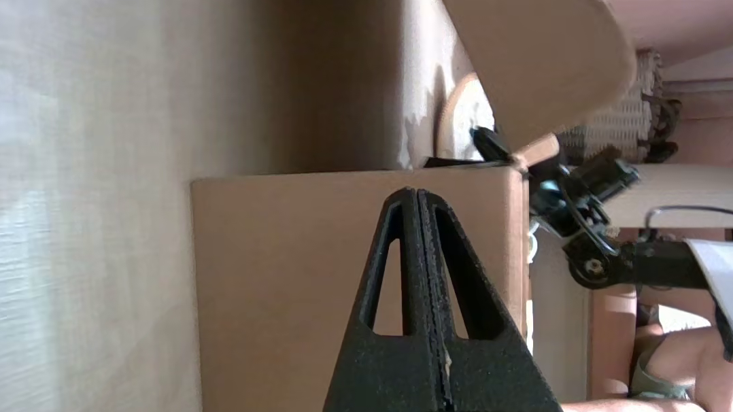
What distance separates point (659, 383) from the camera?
50.76 inches

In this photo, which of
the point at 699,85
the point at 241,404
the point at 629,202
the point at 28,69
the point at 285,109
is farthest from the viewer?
the point at 699,85

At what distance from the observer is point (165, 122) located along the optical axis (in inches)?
6.63

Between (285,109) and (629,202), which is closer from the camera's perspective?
(285,109)

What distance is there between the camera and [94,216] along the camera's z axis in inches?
5.46

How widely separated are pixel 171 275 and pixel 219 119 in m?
0.07

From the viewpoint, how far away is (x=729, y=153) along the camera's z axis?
61.82 inches

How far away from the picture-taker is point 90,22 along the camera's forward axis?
0.461 ft

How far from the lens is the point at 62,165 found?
5.09 inches

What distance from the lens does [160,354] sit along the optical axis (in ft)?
0.52

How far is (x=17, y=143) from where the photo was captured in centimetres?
11.8

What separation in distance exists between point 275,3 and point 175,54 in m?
0.09

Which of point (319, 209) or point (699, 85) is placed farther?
point (699, 85)

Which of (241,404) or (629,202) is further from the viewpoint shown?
(629,202)

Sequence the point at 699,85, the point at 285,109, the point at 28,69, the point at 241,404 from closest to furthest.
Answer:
the point at 28,69 → the point at 241,404 → the point at 285,109 → the point at 699,85

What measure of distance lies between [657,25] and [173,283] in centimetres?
113.8

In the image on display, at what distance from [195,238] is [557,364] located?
61.79 inches

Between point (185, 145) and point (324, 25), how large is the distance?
0.16m

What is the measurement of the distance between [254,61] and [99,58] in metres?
0.09

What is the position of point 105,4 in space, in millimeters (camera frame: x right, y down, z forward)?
(-84, -65, 146)

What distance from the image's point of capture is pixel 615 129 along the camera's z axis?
3.674 ft

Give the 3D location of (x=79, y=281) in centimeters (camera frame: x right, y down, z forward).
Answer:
(-8.5, 2.2, 13.2)

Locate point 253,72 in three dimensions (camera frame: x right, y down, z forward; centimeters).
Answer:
(-5.5, -6.6, 22.2)
